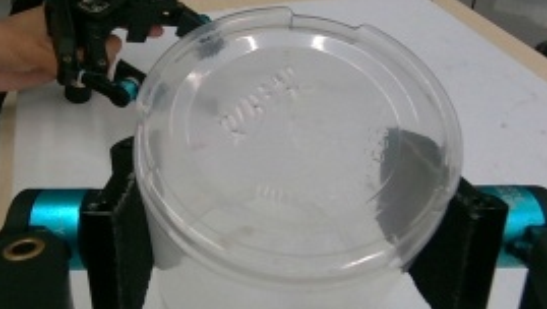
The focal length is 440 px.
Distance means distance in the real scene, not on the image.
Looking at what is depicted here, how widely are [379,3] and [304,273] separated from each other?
0.565 metres

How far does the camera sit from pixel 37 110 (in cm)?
37.4

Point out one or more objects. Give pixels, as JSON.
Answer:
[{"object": "clear plastic cup", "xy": [293, 175]}]

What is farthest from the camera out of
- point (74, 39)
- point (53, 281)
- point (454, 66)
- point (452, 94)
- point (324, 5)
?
point (324, 5)

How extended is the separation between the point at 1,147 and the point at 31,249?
0.334m

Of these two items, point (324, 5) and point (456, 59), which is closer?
point (456, 59)

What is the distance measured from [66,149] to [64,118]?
41 millimetres

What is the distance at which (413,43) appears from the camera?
19.86 inches

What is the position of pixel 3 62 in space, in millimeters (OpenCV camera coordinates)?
(-209, -71, 318)

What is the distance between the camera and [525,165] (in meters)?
0.375

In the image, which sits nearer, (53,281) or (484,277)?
(53,281)

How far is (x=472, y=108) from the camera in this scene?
42.5 centimetres

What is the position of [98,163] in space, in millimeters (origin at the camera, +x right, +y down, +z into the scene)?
(-138, 7, 335)

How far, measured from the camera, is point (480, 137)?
0.397m

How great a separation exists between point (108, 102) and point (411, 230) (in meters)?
0.362

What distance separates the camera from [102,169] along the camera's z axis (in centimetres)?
33.1

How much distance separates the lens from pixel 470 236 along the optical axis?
0.081 metres

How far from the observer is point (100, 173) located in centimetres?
32.7
